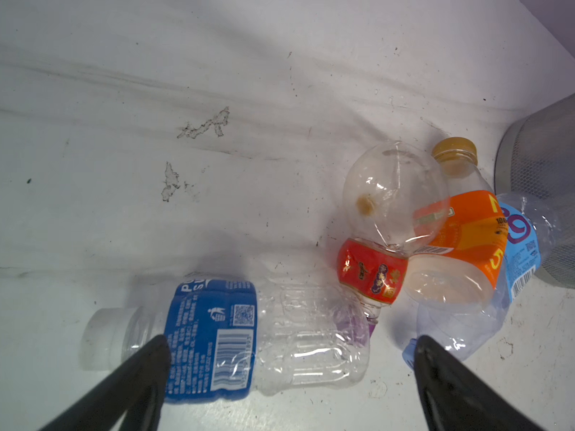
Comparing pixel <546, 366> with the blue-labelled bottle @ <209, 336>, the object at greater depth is pixel <546, 366>.
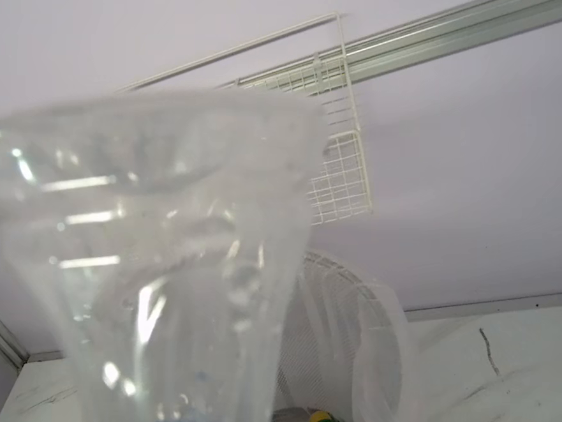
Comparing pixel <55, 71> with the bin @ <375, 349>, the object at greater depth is pixel <55, 71>.
